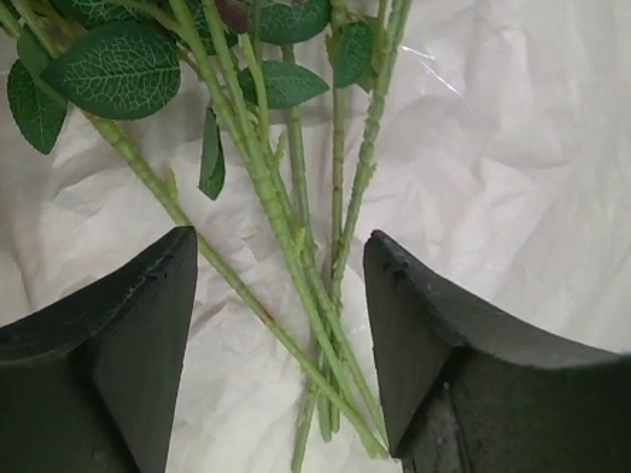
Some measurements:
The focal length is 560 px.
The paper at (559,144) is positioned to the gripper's right.
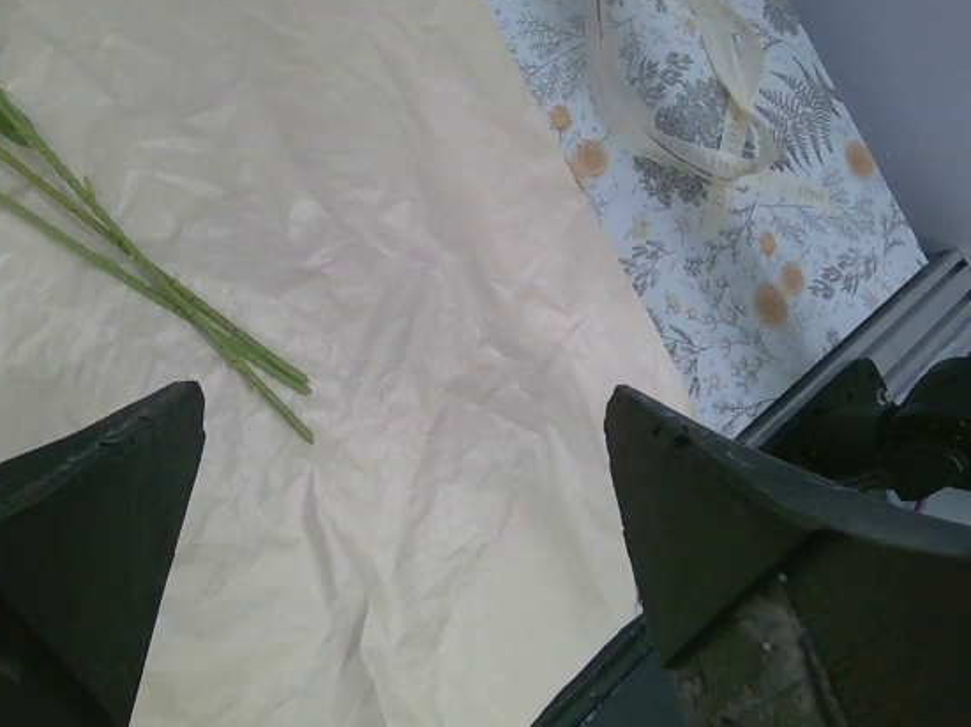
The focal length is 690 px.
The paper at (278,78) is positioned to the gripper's left.
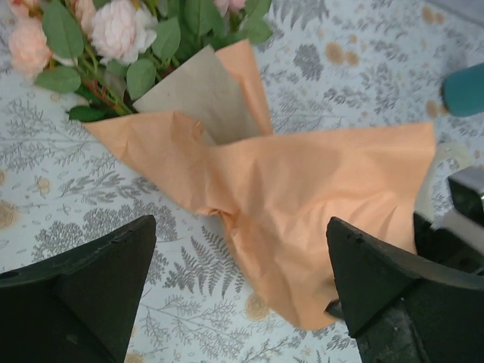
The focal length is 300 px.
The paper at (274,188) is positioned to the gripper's right.
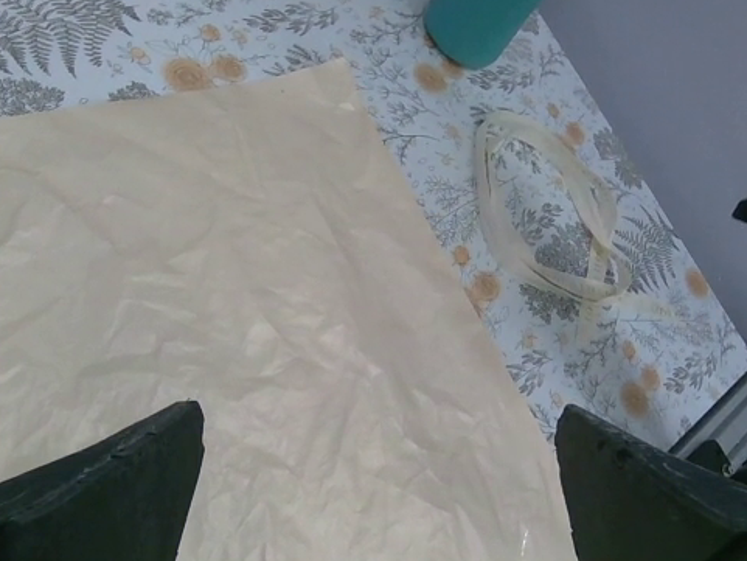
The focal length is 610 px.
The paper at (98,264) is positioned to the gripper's left.
